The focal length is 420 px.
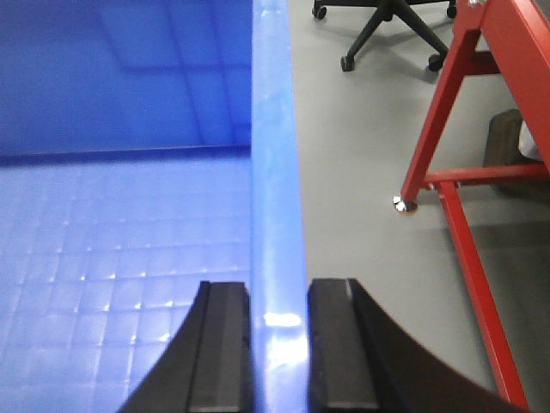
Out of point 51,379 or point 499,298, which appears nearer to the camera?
point 51,379

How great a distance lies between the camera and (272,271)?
0.113 metres

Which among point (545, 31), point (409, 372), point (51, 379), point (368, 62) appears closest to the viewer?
point (409, 372)

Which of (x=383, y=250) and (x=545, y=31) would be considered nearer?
(x=545, y=31)

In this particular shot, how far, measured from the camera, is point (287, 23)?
0.726ft

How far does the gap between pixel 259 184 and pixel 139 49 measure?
17.8 cm

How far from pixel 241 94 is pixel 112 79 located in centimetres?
8.9

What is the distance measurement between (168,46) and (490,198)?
1.382 m

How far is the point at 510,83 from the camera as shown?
0.666 m

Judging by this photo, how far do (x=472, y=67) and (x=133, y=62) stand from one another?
83.3 cm

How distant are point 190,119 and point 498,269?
3.940 ft

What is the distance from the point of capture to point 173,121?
1.054 feet

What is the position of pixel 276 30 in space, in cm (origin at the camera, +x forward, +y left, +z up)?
(20.8, -0.2, 8.0)

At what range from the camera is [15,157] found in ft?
1.129

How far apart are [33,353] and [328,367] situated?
24.3 cm

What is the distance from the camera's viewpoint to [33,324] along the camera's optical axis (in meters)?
0.276

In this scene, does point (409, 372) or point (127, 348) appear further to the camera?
point (127, 348)

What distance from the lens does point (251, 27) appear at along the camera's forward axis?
9.88 inches

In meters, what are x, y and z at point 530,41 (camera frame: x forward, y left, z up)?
(0.602, -0.361, 0.215)

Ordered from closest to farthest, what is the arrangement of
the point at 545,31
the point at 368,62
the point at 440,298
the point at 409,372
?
the point at 409,372, the point at 545,31, the point at 440,298, the point at 368,62

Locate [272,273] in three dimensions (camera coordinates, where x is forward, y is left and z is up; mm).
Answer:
(113, 0, -21)

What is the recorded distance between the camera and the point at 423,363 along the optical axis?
7.7 cm

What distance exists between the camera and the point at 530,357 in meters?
1.103
